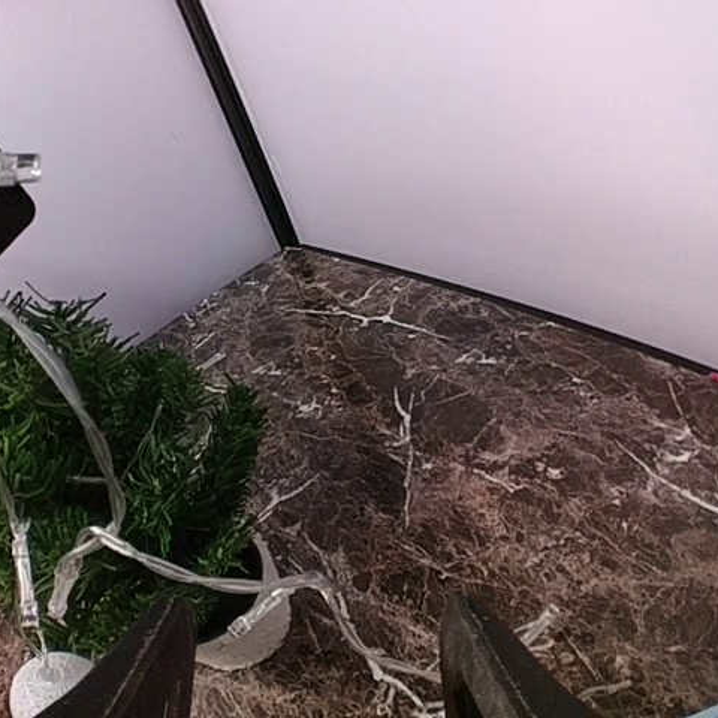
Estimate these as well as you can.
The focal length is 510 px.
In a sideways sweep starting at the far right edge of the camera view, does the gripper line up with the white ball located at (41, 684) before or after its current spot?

after

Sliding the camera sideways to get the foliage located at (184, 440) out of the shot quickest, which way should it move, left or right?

right

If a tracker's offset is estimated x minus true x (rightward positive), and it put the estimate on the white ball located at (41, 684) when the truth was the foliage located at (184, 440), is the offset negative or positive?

negative

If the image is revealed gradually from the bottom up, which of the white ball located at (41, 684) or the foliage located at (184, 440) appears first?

the white ball

